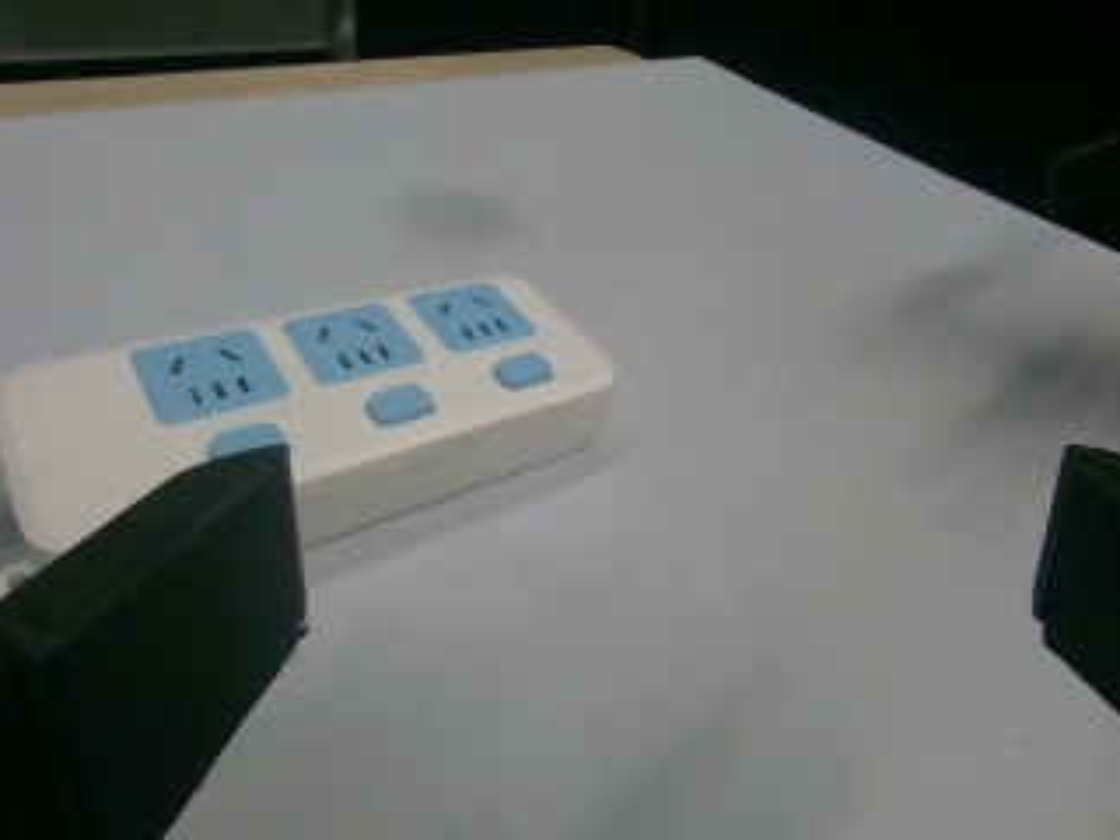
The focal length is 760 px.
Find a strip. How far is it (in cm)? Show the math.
Position in the image: (302, 404)
Opposite edges: (6, 485), (614, 370)
Apparent size = sqrt((614 - 6)^2 + (485 - 370)^2) = 619 px
True size ≈ 16.7 cm
Distance from the camera = focal length * true size / apparent size = 760 * 16.7 / 619 = 20.5 cm
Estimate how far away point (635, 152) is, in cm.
46.9
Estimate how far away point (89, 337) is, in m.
0.26
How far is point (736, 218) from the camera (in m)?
0.43
